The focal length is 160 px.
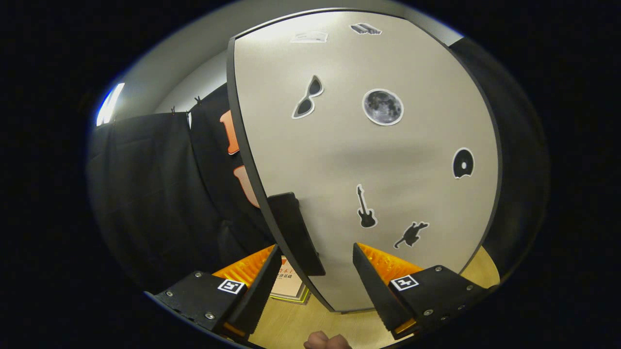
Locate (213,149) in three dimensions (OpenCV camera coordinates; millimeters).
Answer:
(-608, -219, 795)

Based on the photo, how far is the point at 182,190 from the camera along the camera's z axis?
2.355 feet

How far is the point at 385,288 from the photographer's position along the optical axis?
6.6cm

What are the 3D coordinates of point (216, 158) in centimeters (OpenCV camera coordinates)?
(-57.8, -15.3, 80.2)

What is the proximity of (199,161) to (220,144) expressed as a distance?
235 mm

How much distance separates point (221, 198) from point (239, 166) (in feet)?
0.935

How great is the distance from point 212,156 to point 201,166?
126 millimetres

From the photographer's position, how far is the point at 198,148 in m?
0.813

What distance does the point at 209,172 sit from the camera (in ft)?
2.713

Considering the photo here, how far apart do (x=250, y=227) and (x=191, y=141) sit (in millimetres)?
783

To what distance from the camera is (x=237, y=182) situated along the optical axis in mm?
799

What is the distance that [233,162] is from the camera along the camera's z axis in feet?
2.549

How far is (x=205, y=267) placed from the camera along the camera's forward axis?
671 mm

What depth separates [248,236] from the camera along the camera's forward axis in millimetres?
869

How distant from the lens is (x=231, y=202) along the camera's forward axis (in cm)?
84.2

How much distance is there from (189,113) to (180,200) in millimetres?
743

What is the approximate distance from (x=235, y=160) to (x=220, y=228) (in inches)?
19.69

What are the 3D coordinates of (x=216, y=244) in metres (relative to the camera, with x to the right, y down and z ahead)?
(-0.614, 0.451, 0.775)
